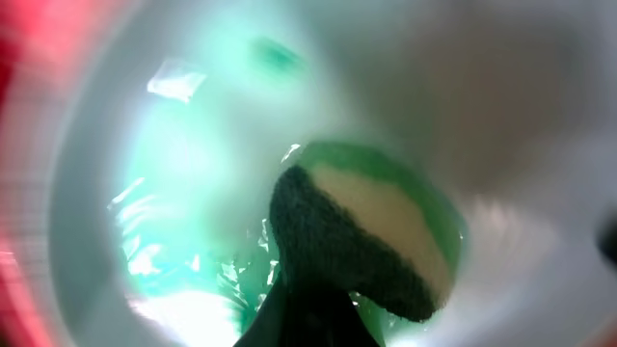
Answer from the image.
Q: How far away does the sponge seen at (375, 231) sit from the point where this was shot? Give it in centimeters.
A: 9.0 cm
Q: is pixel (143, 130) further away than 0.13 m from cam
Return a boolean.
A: false
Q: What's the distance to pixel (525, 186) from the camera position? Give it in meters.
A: 0.101 m
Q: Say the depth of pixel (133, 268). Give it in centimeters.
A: 8.5 cm
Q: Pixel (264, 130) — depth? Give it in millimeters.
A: 74 mm
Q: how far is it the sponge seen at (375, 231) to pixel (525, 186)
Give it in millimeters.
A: 54 mm
